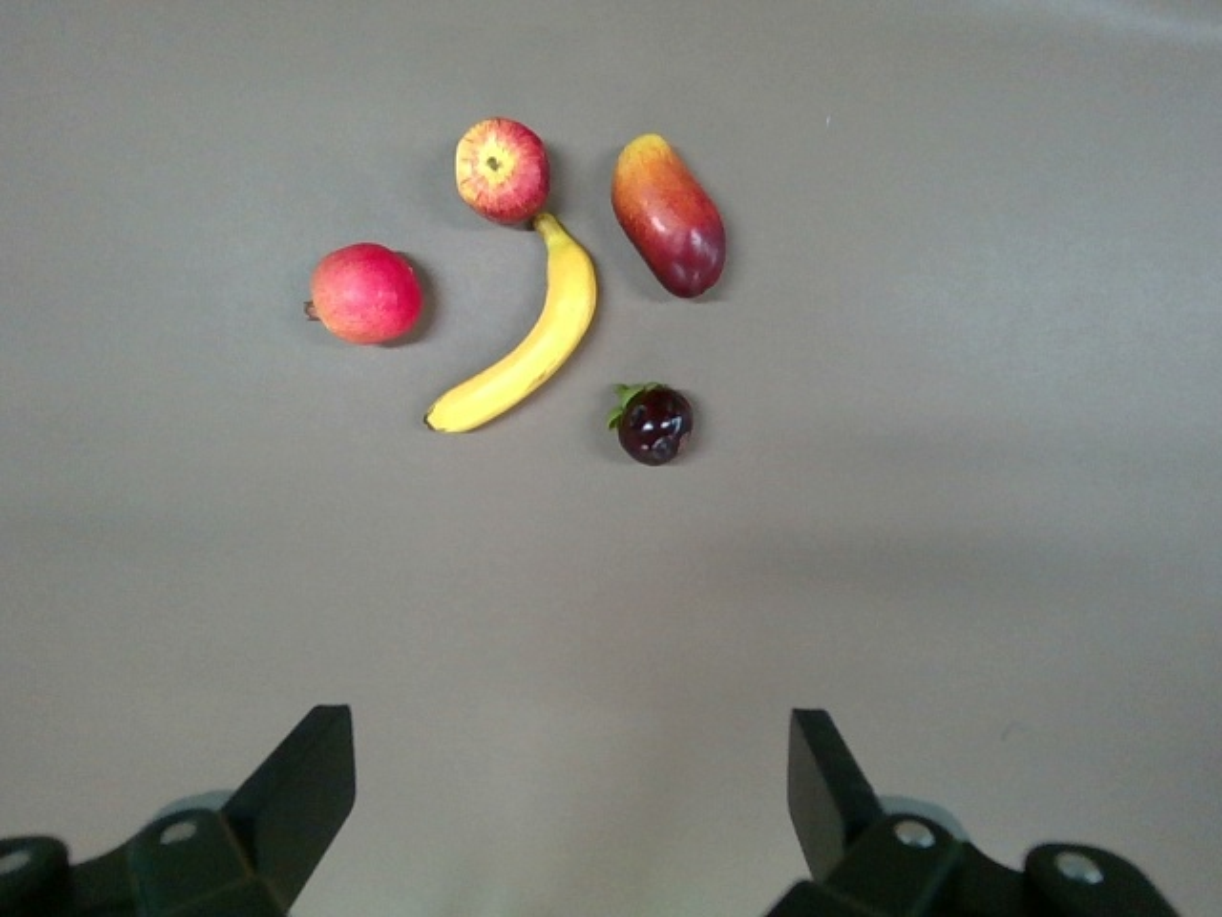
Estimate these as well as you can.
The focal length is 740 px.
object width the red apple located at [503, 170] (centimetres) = 6.5
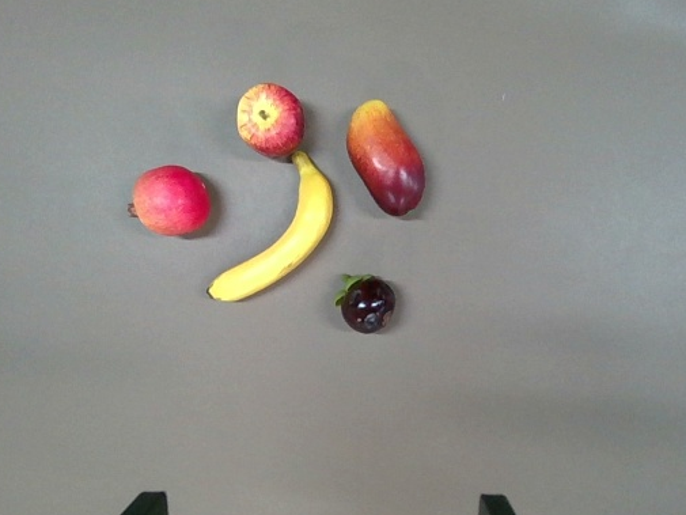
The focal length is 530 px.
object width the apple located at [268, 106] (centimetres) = 6.6
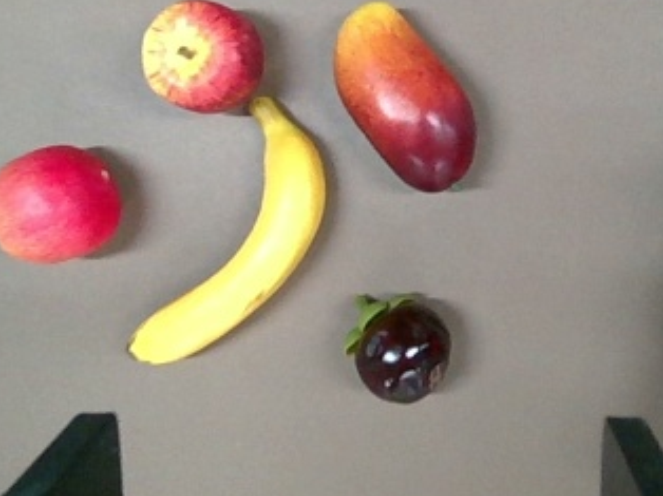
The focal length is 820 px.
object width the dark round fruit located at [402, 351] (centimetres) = 5.6
